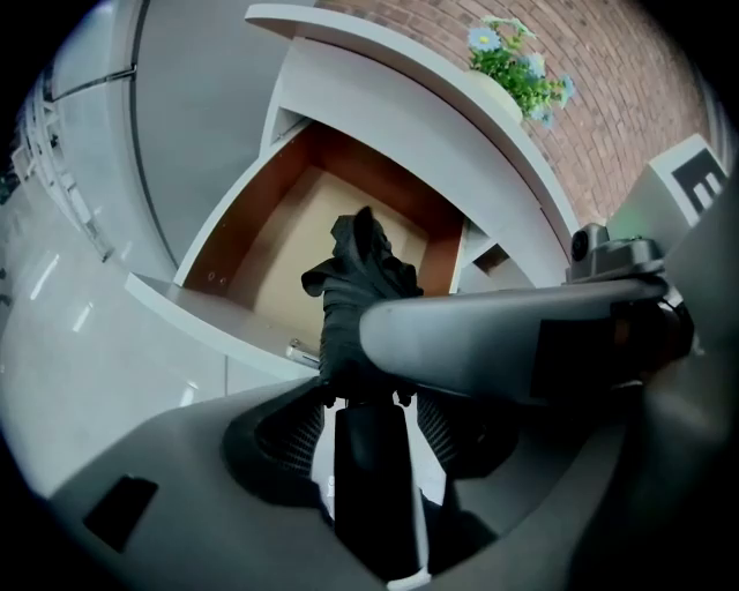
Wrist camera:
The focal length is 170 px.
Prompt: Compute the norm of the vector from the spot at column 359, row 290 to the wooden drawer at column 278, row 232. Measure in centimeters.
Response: About 20.4 cm apart.

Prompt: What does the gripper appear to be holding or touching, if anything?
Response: A crumpled black item

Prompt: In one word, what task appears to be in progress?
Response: Storing

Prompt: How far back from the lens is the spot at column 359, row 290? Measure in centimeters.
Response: Estimated at 11.5 cm.

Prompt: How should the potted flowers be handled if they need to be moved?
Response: Gently, by the pot

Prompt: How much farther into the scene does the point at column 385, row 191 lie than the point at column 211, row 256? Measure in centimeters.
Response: The point at column 385, row 191 sits 14.2 cm further back.

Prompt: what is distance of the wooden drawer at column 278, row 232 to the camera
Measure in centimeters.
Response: Its depth is about 24.0 cm.

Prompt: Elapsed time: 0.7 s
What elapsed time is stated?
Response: 0.7 s

